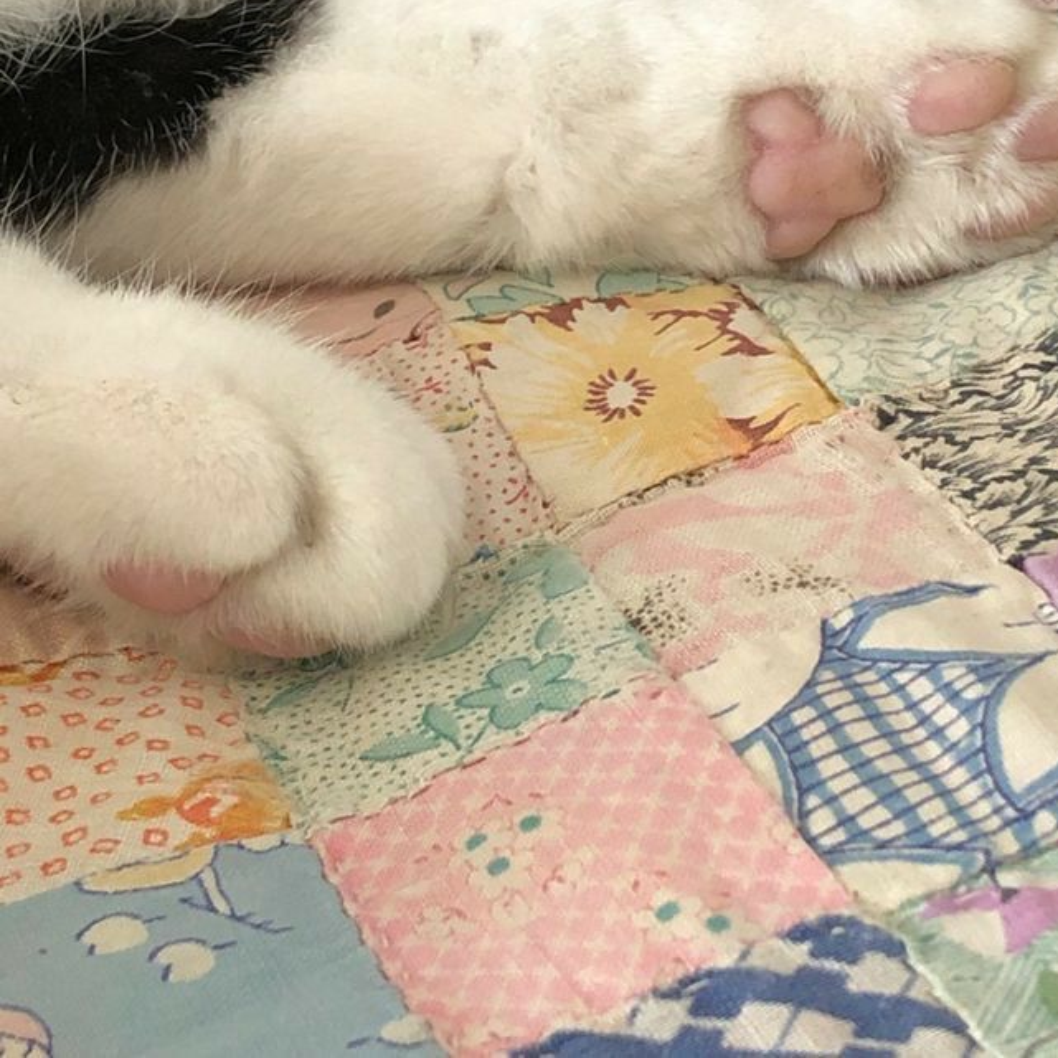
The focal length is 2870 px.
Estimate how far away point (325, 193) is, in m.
0.379
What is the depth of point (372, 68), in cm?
38.0
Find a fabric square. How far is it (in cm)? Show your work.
Location: (573, 872)
Edges: (360, 926), (781, 817)
Size in the image = √((781 − 360)² + (926 − 817)²) = 435 px
True size ≈ 4.5 cm
Depth = focal length × true size / size in the image = 2870 × 4.5 / 435 = 29.7 cm
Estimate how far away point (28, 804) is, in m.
0.308
